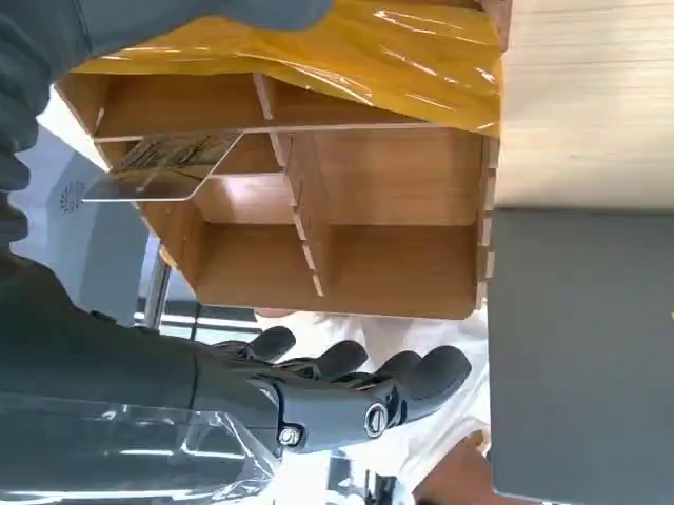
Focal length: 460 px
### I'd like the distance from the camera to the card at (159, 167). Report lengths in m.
0.193 m

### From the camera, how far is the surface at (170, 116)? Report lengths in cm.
21.8 cm

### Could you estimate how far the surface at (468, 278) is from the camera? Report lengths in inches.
11.1 in

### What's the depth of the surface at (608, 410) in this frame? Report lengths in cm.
33.5 cm

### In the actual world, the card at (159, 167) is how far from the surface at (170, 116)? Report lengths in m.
0.039 m

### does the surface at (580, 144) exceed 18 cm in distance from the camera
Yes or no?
yes

